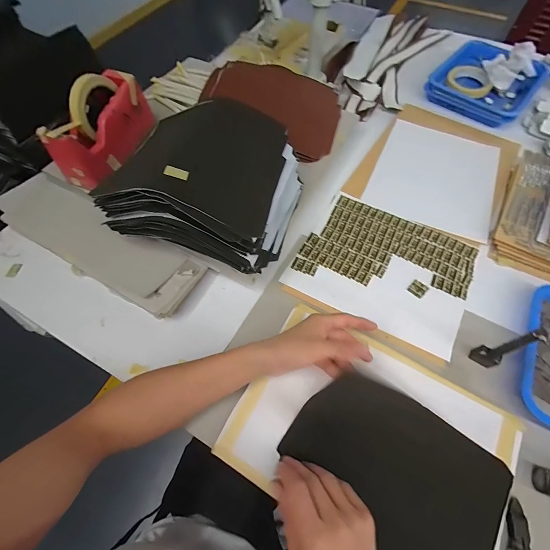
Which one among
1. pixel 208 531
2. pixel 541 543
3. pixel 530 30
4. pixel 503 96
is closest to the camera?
pixel 541 543

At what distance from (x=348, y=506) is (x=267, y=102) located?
26.37 inches

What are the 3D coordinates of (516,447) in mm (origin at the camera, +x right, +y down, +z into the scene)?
(309, 221, 386)

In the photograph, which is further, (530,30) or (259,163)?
(530,30)

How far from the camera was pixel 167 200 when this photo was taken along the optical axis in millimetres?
356

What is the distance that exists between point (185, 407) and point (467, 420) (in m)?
0.37

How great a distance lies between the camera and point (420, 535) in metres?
0.38

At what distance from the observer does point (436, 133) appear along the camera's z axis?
2.231 feet

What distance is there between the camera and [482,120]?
686 millimetres

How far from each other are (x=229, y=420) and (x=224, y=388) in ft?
0.18

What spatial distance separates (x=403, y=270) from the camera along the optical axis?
0.52 metres

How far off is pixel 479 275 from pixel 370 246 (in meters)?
0.18

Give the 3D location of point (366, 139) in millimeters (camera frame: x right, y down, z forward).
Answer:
(201, -298, 664)

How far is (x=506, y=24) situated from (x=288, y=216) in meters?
1.94

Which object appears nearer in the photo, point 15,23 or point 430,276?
point 430,276

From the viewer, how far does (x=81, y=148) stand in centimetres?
47.1

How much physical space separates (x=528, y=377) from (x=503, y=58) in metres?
0.74

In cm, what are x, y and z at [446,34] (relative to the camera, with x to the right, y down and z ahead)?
(47.9, -67.1, 84.2)

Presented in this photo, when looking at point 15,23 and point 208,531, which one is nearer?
point 208,531

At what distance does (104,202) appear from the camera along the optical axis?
39.1cm

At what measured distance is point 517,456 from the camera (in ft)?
1.25

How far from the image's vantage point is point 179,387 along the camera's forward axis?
1.211 feet

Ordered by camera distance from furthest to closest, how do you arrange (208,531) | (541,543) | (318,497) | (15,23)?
(15,23) → (208,531) → (541,543) → (318,497)
